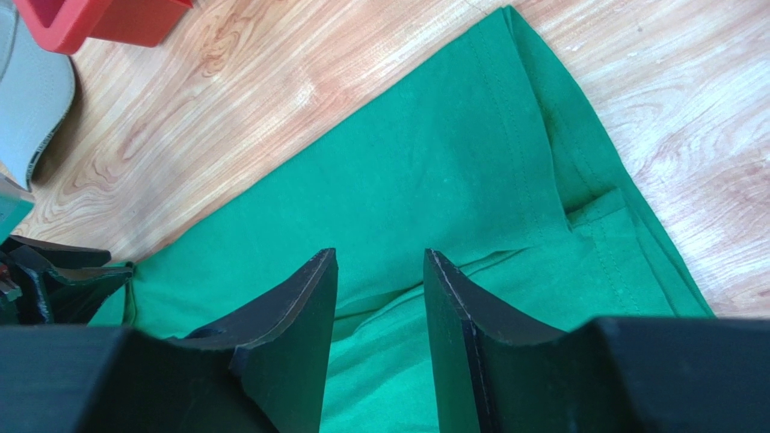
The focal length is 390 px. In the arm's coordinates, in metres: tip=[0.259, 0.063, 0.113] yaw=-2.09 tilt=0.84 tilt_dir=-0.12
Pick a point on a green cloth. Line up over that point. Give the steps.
Green cloth: pixel (469, 169)
Spot straight below the gripper: (443, 224)
Offset right in the image ≈ 0.015 m
Offset up in the image ≈ 0.033 m
Image right, in the arm's axes = (cos(yaw), sin(yaw)) = (cos(-2.09), sin(-2.09)) = (-0.496, -0.868)
Image up, in the arm's axes = (-sin(yaw), cos(yaw)) = (0.868, -0.496)
Move = offset right × image right + offset up × image up = 0.015 × (-0.496, -0.868) + 0.033 × (0.868, -0.496) = (0.021, -0.029) m
Goal = tip + move = (0.259, 0.063) + (0.021, -0.029) = (0.280, 0.034) m
Length of the move = √(0.021² + (-0.029)²) = 0.036 m
Already lined up (within 0.02 m)? 0.036 ≥ 0.02, so no
